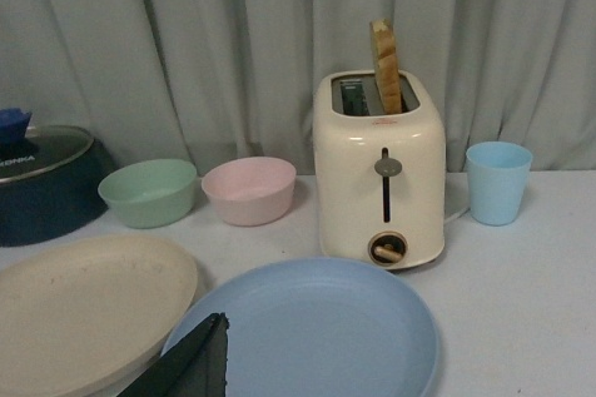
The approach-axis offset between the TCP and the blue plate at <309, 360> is 22.4 cm.
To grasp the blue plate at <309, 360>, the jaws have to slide left.
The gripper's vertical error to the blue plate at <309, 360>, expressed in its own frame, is 25.7 cm down.
